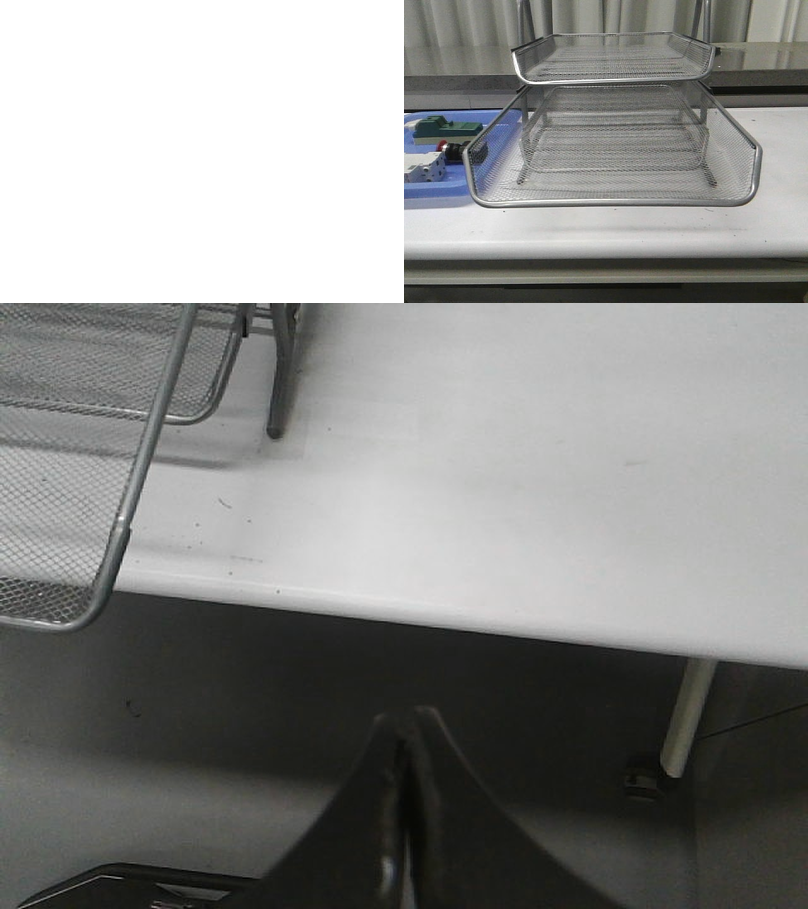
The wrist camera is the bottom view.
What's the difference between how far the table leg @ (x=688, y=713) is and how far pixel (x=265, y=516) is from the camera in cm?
~42.9 cm
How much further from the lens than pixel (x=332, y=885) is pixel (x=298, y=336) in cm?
~39.4 cm
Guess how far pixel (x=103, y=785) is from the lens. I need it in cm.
~103.0 cm
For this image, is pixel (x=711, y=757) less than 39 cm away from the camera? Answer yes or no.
No
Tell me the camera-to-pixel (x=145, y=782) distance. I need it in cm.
~103.3 cm
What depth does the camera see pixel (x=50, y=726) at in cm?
~106.4 cm
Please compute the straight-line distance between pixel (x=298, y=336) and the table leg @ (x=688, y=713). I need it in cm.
~68.6 cm
